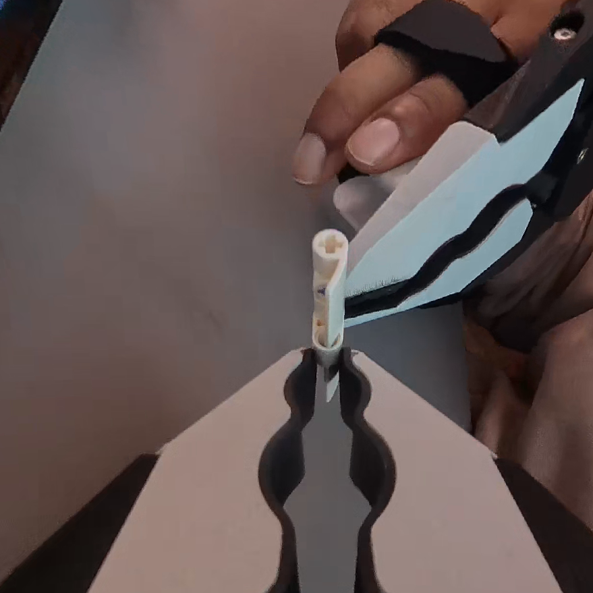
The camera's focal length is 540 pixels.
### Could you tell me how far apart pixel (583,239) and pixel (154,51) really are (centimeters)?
30.7 cm

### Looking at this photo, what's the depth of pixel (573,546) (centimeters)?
7.0 cm

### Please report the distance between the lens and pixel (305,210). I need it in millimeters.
274 mm

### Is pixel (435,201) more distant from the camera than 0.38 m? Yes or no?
no

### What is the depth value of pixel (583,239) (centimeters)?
38.8 cm

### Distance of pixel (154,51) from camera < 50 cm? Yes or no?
yes

